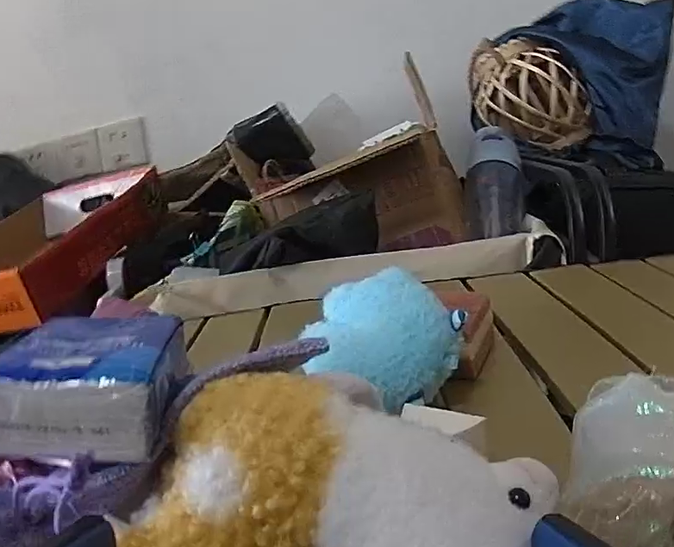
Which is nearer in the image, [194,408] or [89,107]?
[194,408]

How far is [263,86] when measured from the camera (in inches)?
43.44

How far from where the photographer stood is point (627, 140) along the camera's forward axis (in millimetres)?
922

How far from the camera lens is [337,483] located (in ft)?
0.502

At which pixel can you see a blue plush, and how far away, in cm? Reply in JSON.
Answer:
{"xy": [388, 336], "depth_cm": 32.8}

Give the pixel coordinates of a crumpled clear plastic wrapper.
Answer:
[654,464]

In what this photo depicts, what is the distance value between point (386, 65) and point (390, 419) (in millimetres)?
1023

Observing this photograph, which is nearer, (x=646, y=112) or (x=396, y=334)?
(x=396, y=334)

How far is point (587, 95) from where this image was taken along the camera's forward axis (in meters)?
0.947

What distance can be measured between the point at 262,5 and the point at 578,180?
2.335ft

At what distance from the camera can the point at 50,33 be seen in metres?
1.072

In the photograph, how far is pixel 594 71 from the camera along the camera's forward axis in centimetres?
91.3

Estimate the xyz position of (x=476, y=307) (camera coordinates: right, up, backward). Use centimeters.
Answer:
(8.7, -2.0, -39.6)

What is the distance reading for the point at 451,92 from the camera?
3.632ft

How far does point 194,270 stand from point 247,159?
28.5cm

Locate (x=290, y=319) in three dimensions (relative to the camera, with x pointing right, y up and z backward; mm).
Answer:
(-39, -39, -543)

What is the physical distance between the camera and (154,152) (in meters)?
1.121

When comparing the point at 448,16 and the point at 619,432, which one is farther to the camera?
the point at 448,16

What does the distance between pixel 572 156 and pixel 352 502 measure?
90.8 cm

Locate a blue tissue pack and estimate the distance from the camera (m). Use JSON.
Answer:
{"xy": [83, 387], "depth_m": 0.157}

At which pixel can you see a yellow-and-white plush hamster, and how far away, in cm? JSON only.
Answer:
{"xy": [323, 525], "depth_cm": 15.0}
